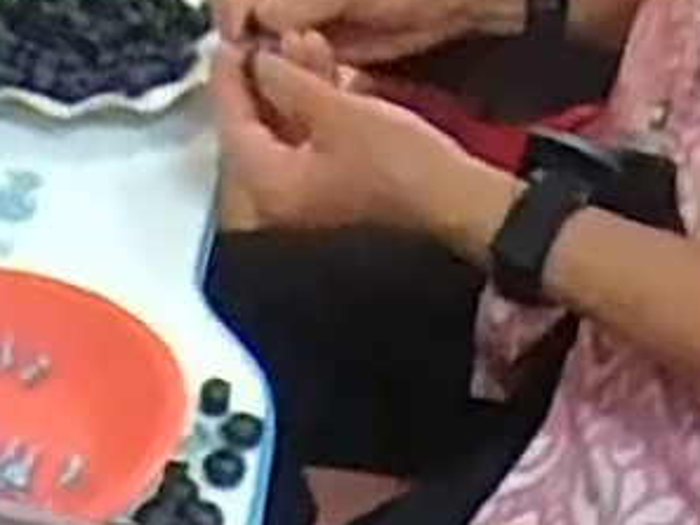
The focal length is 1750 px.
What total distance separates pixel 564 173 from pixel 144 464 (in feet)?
0.776

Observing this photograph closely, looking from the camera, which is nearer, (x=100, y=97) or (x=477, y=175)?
(x=477, y=175)

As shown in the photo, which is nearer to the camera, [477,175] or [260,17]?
[477,175]

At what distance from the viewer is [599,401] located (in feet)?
2.753

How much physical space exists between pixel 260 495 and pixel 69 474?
73 mm

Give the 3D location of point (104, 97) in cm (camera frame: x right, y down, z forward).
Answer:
(-12.8, -8.6, 90.9)

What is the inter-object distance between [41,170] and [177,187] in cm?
7.3

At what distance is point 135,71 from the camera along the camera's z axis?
968mm

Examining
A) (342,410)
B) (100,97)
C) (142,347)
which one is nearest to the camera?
(142,347)

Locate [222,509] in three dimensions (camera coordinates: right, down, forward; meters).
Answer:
(-0.047, 0.091, 0.639)

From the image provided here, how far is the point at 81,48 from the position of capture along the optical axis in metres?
0.968

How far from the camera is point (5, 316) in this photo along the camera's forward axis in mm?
712

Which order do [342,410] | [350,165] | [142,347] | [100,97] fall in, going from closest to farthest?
[142,347] → [350,165] → [100,97] → [342,410]

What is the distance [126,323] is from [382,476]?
413 mm

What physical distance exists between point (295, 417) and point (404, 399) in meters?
0.077

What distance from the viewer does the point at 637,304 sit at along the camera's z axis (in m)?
0.728

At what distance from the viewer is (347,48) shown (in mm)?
883

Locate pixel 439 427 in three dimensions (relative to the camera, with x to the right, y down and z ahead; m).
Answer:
(0.053, 0.099, 1.046)

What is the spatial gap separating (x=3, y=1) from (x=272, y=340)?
25.0cm

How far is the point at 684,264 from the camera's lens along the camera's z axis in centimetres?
74.1

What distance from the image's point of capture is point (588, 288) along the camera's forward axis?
73.8cm

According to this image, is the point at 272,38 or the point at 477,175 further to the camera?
the point at 272,38

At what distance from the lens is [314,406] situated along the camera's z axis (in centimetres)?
106.0
